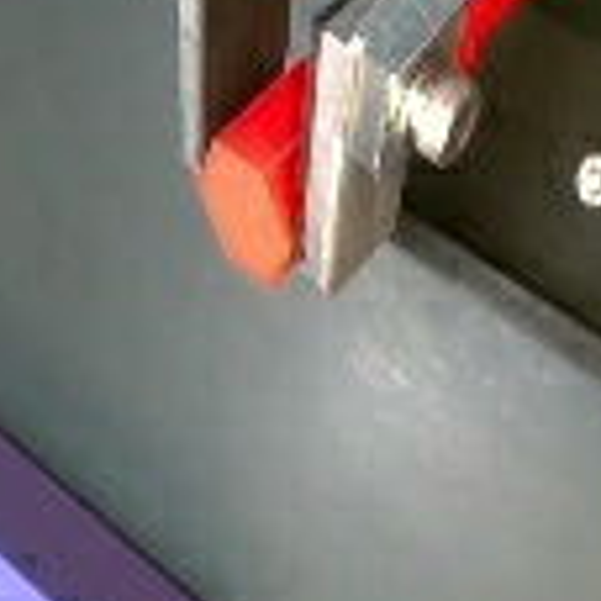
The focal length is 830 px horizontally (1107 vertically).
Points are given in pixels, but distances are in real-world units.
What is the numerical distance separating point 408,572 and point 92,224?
143 millimetres

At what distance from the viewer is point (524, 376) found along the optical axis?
0.818 ft

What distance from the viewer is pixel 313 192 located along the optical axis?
0.13 metres

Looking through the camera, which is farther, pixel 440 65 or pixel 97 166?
pixel 97 166

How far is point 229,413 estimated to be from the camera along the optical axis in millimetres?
281

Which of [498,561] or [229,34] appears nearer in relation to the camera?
[229,34]

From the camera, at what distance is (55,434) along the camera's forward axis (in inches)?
11.95

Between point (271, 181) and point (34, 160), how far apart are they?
0.19 metres

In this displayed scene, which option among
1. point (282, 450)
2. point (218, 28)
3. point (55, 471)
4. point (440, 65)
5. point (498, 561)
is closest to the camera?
point (440, 65)

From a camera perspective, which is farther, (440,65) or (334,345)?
(334,345)

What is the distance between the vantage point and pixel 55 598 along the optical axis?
0.24 metres

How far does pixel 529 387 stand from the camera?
249 millimetres

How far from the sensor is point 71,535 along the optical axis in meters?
0.28

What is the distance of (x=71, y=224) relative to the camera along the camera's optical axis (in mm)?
298

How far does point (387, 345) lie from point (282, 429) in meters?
0.04

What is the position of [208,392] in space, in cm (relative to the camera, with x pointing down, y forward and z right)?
(2.4, 28.3, -3.2)

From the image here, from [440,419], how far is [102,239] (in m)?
0.13

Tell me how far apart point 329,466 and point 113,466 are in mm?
82

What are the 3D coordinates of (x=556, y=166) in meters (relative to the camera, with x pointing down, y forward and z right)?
(-0.028, 0.238, 0.071)

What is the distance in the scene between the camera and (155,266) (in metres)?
0.29

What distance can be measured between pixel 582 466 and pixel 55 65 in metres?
0.21

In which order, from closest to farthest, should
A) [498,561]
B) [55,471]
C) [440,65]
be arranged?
[440,65] → [498,561] → [55,471]

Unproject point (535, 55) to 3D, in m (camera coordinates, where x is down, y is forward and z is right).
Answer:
(-0.051, 0.239, 0.065)
